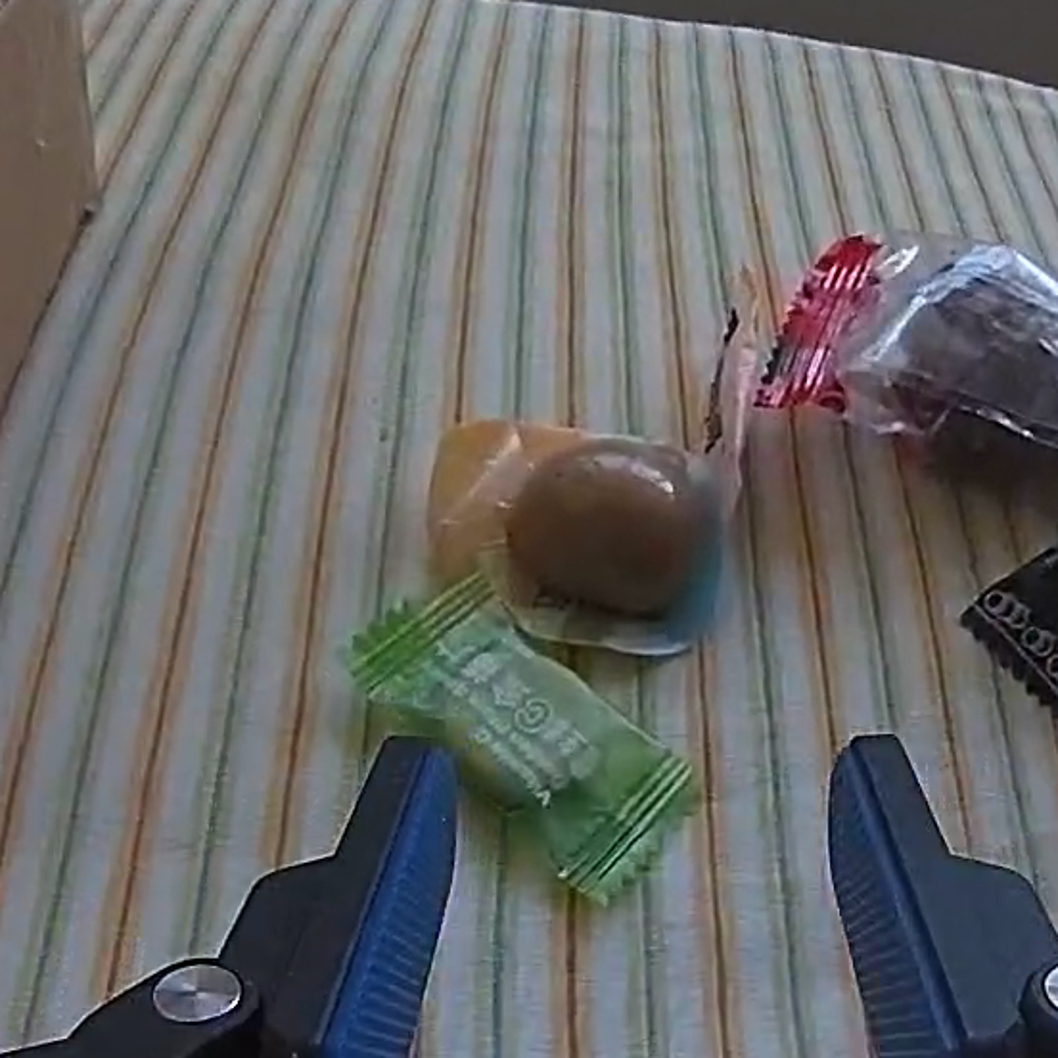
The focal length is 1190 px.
> If a text caption were centered exactly between the brown round snack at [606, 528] and the green candy wrapper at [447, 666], on which side of the caption would the brown round snack be: right or left?
Right
> A bar sliding in from the right side of the image would reach which one last, the green candy wrapper or the brown round snack?
The green candy wrapper
